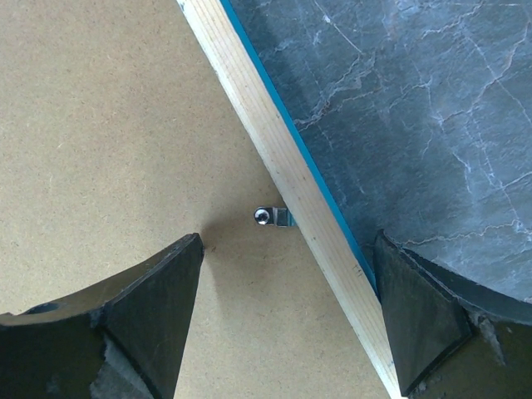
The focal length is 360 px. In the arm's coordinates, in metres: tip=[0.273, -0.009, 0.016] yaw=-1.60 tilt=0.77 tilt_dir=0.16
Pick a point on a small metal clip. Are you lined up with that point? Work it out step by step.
Small metal clip: pixel (270, 215)
Where the gripper would land, going straight down: (289, 236)
Gap right in the image ≈ -0.007 m
Gap up in the image ≈ 0.010 m
Image right, in the arm's axes = (cos(yaw), sin(yaw)) = (cos(-1.60), sin(-1.60)) = (-0.029, -1.000)
Image up, in the arm's axes = (-sin(yaw), cos(yaw)) = (1.000, -0.029)
Move = gap right × image right + gap up × image up = -0.007 × (-0.029, -1.000) + 0.010 × (1.000, -0.029) = (0.010, 0.007) m
Goal = tip + move = (0.273, -0.009) + (0.010, 0.007) = (0.283, -0.002) m
Length of the move = √(0.010² + 0.007²) = 0.012 m
Lined up (within 0.02 m)? 0.012 < 0.02, so yes
